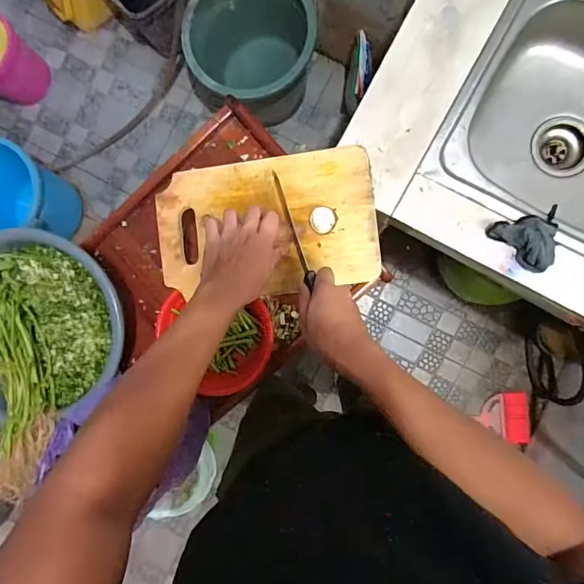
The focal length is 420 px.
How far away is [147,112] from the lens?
1.41m

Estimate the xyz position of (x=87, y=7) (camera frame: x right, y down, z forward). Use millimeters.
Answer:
(-645, -895, 1311)

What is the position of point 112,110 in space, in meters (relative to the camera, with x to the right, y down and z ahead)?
(-0.607, -0.612, 1.406)

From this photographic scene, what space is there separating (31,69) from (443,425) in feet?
5.32

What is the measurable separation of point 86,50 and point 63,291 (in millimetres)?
1123

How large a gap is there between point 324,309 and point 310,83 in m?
1.10

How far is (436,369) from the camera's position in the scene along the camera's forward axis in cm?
130.3

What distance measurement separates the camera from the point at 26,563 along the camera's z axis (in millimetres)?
225

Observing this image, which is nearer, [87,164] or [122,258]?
[122,258]

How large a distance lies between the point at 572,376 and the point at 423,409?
1.02 metres

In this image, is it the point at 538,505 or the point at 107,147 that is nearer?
the point at 538,505

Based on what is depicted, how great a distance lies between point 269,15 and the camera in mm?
1163

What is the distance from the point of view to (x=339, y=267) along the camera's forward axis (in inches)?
21.59

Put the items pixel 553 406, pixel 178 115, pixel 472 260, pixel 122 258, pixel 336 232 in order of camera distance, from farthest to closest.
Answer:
pixel 178 115
pixel 553 406
pixel 122 258
pixel 472 260
pixel 336 232

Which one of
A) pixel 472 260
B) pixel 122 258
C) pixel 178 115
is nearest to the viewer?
pixel 472 260

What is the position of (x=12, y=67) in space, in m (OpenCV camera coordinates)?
(-0.861, -0.692, 1.285)

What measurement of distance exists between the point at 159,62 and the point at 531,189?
48.65 inches

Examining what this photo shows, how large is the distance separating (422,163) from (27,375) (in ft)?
2.33

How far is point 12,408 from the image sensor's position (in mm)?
637

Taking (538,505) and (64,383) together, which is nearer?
(538,505)

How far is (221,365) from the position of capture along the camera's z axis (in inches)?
29.88

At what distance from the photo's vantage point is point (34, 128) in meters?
1.41

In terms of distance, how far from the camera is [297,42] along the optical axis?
1.22m
